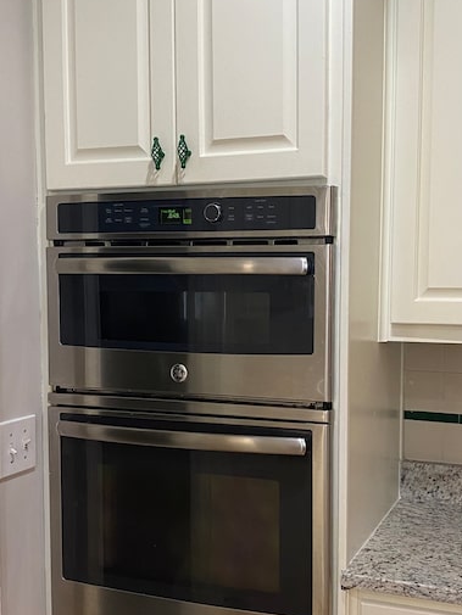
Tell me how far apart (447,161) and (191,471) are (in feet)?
2.98

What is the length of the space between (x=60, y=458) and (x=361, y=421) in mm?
721

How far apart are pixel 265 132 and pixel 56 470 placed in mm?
930

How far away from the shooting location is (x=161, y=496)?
1784 millimetres

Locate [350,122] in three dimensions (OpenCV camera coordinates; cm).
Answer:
(24, -37, 161)

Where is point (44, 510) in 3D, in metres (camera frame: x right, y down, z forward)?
(-0.45, 0.50, 1.93)

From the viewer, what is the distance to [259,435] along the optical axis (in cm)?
168

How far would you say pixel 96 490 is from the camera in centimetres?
186

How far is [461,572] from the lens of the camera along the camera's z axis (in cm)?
163

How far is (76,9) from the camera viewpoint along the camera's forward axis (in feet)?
6.05

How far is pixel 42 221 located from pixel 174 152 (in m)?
0.38

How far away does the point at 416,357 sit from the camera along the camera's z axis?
2164 millimetres

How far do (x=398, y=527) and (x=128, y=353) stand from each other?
79 cm

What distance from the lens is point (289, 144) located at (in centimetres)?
165

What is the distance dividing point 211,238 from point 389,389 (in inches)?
26.3

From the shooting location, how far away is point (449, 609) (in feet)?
5.15

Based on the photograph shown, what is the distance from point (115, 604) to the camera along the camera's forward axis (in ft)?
6.03

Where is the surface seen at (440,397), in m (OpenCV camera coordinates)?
(0.57, 0.25, 2.14)
